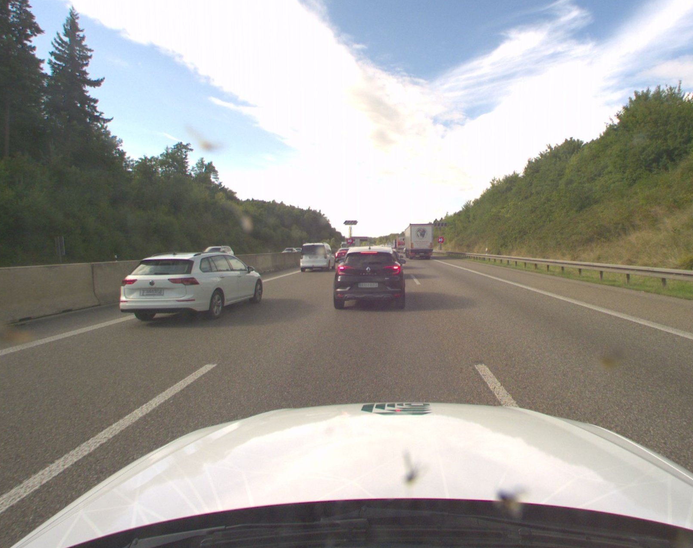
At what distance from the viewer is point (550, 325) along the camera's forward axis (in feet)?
24.9

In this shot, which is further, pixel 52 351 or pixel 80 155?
pixel 80 155

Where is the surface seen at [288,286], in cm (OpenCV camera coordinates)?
(-218, 45, 1692)

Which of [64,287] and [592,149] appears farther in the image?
[592,149]

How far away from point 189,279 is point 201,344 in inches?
78.9

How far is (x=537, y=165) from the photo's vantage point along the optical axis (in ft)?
200

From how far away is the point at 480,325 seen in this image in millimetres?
7959

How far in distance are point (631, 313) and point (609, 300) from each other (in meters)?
2.17

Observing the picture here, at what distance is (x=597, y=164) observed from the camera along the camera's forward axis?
42.1 m

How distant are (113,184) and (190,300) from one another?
202 feet

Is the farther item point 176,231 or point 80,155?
point 80,155

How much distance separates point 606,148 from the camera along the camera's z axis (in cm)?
4216

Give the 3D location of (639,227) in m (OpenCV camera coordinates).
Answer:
(16.93, -2.64, 22.24)

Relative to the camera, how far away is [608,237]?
2406cm

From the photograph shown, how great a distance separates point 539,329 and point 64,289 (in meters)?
11.3

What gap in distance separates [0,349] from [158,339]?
7.05 ft

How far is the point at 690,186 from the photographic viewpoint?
22.3m

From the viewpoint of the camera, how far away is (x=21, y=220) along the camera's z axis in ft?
118

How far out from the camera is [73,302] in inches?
455

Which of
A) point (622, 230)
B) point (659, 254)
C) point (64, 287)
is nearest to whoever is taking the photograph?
point (64, 287)

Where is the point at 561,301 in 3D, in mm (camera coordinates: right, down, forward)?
(5695, 712, 10526)

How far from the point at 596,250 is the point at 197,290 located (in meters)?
23.6

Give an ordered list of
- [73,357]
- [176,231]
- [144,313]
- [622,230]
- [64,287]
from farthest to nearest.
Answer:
[176,231]
[622,230]
[64,287]
[144,313]
[73,357]
